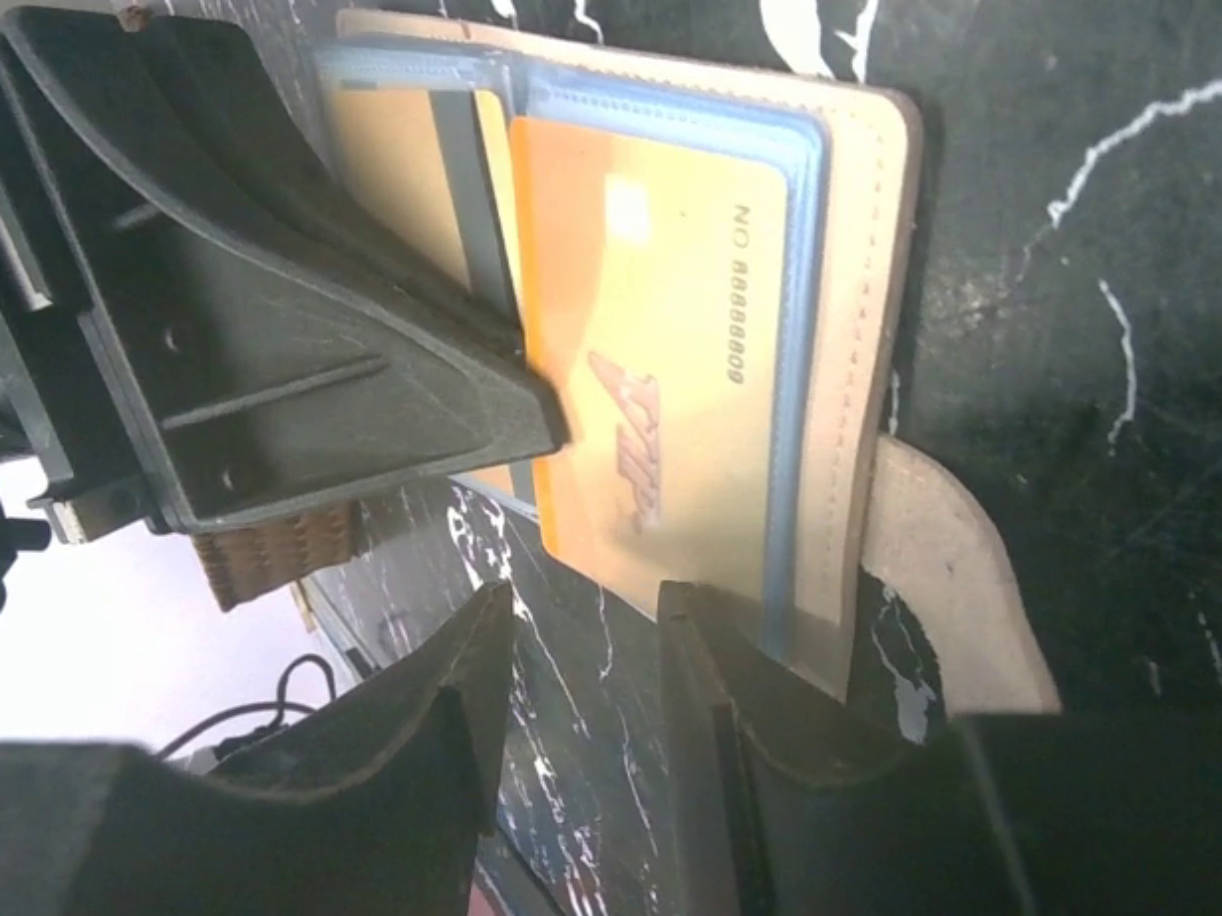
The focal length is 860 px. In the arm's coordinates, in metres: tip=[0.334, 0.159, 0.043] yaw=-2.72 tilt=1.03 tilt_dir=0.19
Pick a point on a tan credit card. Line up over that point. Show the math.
Tan credit card: pixel (648, 217)
Spot straight below the gripper: (636, 550)
Gap right in the image ≈ -0.002 m
Gap up in the image ≈ 0.061 m
Image right, in the arm's axes = (cos(yaw), sin(yaw)) = (cos(-2.72), sin(-2.72)) = (-0.912, -0.409)
Image up, in the arm's axes = (-sin(yaw), cos(yaw)) = (0.409, -0.912)
Move = gap right × image right + gap up × image up = -0.002 × (-0.912, -0.409) + 0.061 × (0.409, -0.912) = (0.027, -0.055) m
Target = tip + move = (0.334, 0.159) + (0.027, -0.055) = (0.361, 0.104) m
Length of the move = √(0.027² + (-0.055)²) = 0.061 m
Lined up before moving (within 0.02 m)? 0.061 ≥ 0.02, so no
